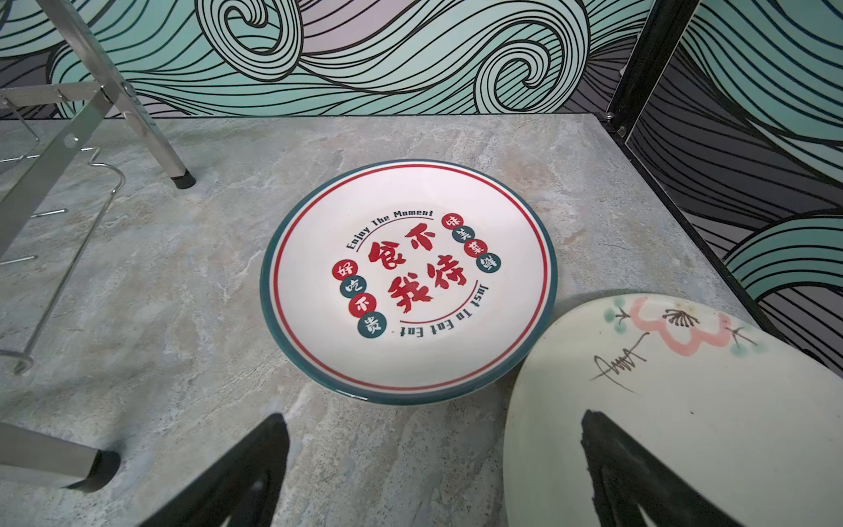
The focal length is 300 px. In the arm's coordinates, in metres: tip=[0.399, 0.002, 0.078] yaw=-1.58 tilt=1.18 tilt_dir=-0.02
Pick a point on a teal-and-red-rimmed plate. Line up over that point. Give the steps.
Teal-and-red-rimmed plate: pixel (408, 273)
Where the gripper would land: (425, 468)
Offset right in the image ≈ -0.014 m
Offset up in the image ≈ 0.112 m
Image right, in the arm's axes = (cos(yaw), sin(yaw)) = (cos(-1.58), sin(-1.58)) = (-0.009, -1.000)
Image up, in the arm's axes = (-sin(yaw), cos(yaw)) = (1.000, -0.009)
Move = offset right × image right + offset up × image up = -0.014 × (-0.009, -1.000) + 0.112 × (1.000, -0.009) = (0.112, 0.013) m
Goal = tip + move = (0.399, 0.002) + (0.112, 0.013) = (0.511, 0.015) m
Distance to move = √(0.112² + 0.013²) = 0.113 m
Already lined up (within 0.02 m)? 0.113 ≥ 0.02, so no
